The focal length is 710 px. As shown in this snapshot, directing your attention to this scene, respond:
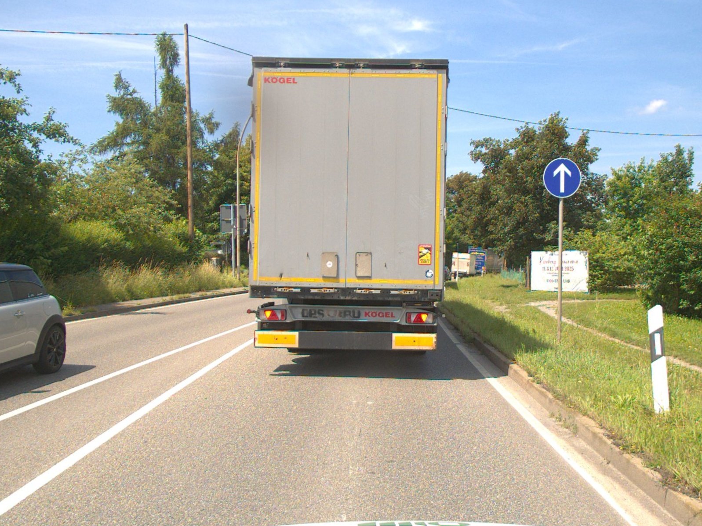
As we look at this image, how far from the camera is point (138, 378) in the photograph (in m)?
9.07

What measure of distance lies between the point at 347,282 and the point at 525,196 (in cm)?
2935

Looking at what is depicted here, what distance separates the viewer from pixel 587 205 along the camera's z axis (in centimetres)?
3790

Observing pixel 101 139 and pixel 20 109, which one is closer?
pixel 20 109

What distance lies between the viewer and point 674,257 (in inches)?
779

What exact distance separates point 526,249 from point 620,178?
3365cm

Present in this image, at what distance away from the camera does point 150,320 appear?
17.3 m

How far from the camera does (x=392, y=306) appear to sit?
11607mm

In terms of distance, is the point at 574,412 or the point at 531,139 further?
the point at 531,139

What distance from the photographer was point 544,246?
3622cm

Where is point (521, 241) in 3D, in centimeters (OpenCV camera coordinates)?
(870, -105, 3580)

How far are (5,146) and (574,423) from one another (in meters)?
15.6

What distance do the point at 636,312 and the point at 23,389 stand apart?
58.0 ft

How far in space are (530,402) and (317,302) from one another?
178 inches

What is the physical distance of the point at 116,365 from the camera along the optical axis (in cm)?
1027

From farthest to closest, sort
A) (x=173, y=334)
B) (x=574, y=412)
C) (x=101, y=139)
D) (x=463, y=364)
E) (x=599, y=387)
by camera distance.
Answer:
(x=101, y=139) → (x=173, y=334) → (x=463, y=364) → (x=599, y=387) → (x=574, y=412)

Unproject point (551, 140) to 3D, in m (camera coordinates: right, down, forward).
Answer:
(10.20, -5.94, 35.81)

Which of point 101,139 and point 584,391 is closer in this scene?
point 584,391

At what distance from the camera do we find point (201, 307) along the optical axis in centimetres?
2231

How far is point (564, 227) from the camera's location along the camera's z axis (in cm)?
3588

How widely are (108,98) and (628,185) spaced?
47.3 meters

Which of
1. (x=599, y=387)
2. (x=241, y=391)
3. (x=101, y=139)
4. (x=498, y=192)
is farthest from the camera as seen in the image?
(x=101, y=139)

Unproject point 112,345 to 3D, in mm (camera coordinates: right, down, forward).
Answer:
(-4146, 1371, 12538)
